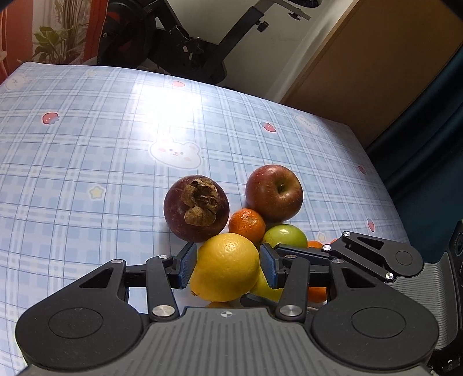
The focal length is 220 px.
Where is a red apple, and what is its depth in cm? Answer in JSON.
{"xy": [274, 189], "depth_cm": 21.3}
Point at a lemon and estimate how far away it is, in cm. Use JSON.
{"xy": [225, 272], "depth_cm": 14.6}
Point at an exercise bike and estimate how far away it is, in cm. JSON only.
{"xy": [130, 38], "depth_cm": 73.8}
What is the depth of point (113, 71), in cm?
29.4
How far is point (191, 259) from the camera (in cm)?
11.7
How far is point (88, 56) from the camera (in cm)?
67.6
